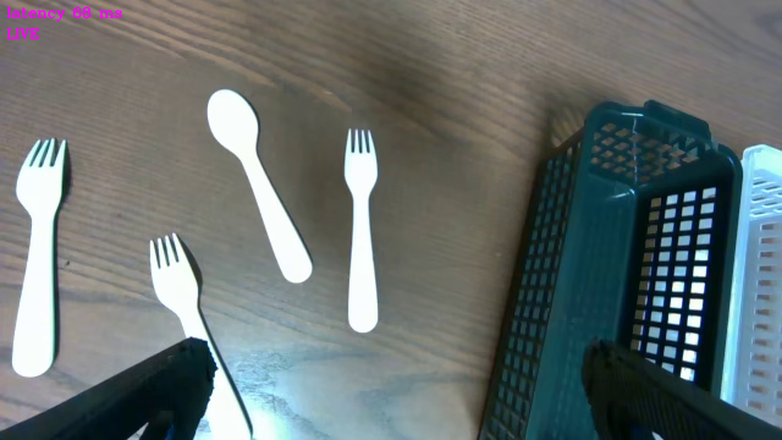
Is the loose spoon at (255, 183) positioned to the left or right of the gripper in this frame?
left
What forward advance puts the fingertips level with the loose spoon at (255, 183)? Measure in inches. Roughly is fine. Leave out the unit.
8
